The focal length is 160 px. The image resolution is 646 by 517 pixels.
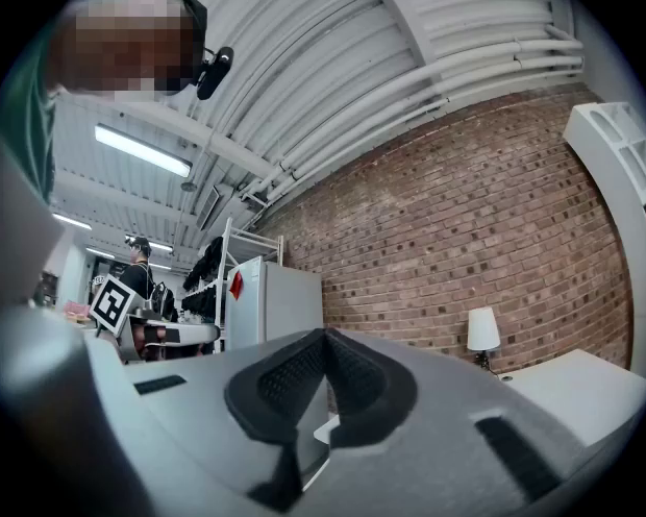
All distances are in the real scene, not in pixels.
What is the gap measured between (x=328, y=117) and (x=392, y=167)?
2.643 feet

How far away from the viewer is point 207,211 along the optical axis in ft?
6.768

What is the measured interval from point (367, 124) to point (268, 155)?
3.982ft

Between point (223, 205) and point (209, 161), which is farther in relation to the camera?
point (223, 205)

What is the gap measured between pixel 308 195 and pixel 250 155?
32.86 inches

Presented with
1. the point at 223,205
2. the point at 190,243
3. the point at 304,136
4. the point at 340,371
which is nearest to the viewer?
the point at 340,371

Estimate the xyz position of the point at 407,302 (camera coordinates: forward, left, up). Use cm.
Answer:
(85.0, -50.2, -26.7)

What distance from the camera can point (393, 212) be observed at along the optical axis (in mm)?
1016

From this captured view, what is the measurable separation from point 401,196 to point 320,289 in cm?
91.0

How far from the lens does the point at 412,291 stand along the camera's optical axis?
84.9 centimetres

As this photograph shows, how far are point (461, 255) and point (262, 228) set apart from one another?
236.0 cm

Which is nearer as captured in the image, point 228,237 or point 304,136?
point 228,237

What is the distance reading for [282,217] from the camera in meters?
1.952

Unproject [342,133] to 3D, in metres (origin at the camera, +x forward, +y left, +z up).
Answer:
(1.198, -0.176, 1.144)

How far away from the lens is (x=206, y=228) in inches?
99.16

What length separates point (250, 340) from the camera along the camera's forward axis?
0.746 meters

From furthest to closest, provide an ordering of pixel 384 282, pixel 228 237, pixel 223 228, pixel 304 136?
1. pixel 223 228
2. pixel 304 136
3. pixel 228 237
4. pixel 384 282

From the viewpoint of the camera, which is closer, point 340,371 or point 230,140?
point 340,371

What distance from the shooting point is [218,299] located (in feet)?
3.470

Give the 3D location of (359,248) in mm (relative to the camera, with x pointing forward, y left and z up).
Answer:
(1139, -274, 73)

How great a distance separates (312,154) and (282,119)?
19.24 inches

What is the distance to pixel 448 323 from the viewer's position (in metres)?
0.679

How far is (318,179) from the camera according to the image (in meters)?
1.640
